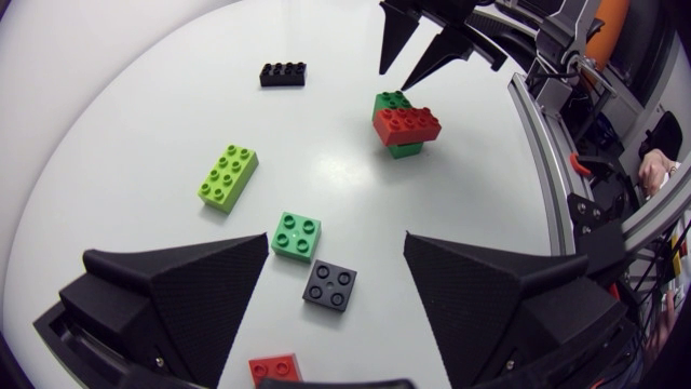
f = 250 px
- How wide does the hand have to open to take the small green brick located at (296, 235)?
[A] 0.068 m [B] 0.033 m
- B
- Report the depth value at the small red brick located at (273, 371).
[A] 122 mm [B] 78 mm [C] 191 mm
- A
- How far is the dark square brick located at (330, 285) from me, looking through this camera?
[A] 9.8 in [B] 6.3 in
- B
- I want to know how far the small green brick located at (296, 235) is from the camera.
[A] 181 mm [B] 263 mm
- A
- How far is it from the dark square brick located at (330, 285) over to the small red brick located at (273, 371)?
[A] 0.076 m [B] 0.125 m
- A
